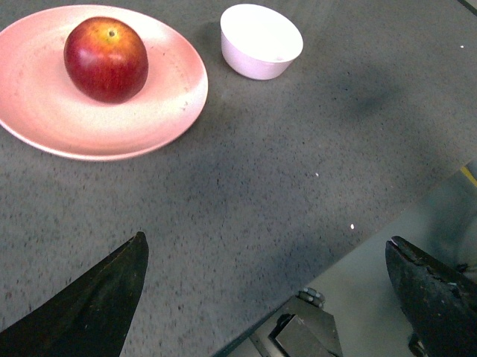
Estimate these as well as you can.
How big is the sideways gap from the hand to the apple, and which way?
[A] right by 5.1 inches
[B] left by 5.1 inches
[B]
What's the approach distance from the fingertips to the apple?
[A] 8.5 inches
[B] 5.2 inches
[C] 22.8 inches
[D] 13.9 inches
[A]
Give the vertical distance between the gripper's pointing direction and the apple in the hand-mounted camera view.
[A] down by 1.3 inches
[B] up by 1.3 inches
[B]
